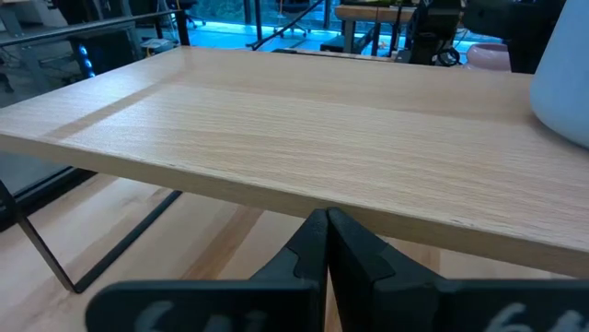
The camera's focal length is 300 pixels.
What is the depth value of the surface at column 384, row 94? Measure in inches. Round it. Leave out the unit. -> 8
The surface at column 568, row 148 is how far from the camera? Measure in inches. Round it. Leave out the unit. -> 6
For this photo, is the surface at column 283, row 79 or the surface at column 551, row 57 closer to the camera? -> surface at column 551, row 57
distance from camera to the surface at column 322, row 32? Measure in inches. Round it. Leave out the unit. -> 146
